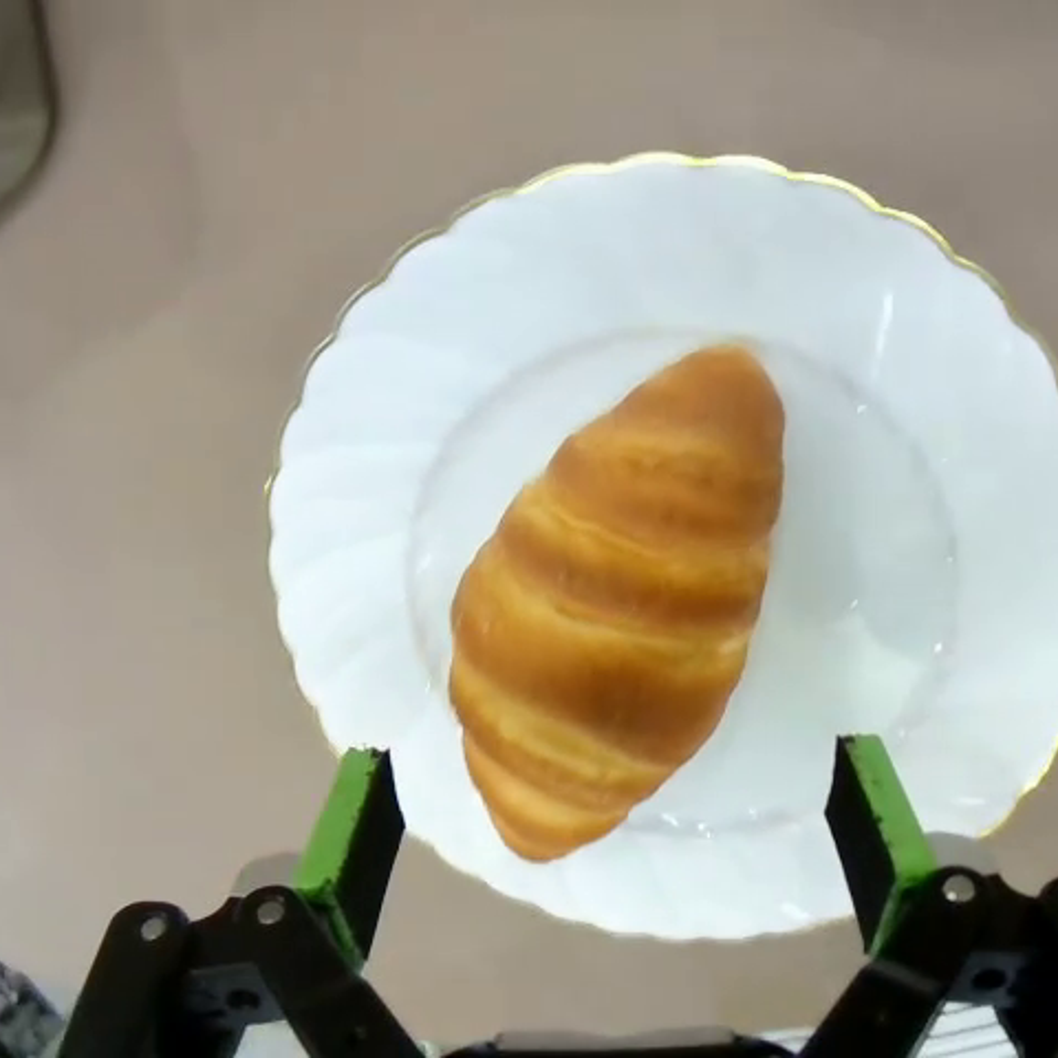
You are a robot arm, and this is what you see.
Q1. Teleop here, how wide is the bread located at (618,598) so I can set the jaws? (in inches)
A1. 2.5in.

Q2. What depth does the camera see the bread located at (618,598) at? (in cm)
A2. 16.2cm.

